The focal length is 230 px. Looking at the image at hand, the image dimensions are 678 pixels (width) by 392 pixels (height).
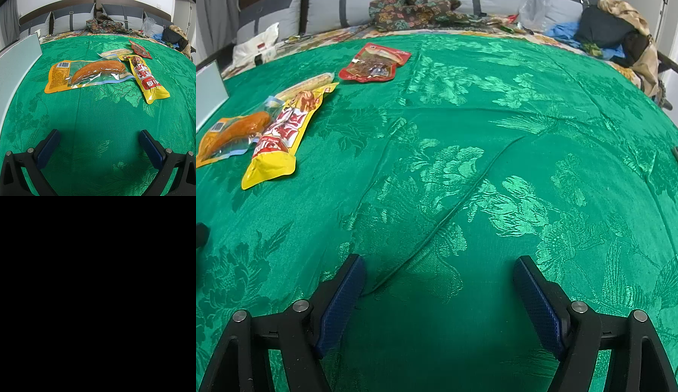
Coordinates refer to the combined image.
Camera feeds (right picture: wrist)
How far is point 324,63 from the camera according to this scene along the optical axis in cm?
33.3

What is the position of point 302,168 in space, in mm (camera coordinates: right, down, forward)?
(-110, -23, 167)

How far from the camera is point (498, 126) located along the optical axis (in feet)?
0.645

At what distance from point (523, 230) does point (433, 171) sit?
0.072 meters

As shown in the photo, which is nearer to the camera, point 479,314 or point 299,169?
point 479,314

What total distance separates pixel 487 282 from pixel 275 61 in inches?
26.97

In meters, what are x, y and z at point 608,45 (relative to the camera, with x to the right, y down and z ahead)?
(0.814, -0.714, 0.699)

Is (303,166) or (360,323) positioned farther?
(303,166)

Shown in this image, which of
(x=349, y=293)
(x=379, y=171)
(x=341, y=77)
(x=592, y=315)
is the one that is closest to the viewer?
(x=592, y=315)

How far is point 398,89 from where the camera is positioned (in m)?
0.242

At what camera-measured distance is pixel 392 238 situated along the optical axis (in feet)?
0.425

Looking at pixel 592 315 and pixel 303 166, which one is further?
pixel 303 166

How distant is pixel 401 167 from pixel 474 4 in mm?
1154

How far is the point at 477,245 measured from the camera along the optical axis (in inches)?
4.98

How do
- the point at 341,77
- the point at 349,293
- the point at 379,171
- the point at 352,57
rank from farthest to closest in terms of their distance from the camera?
the point at 352,57
the point at 341,77
the point at 379,171
the point at 349,293

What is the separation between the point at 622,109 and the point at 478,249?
319 mm

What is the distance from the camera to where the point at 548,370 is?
0.265 feet

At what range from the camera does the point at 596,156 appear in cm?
17.5

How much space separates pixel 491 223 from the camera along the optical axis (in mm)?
135

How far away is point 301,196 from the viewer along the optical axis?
14.9 cm

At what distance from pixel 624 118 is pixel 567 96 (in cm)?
9.2

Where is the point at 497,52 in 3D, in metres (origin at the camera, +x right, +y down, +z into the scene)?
(0.107, -0.251, 0.344)

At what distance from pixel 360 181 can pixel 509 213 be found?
10.2 cm
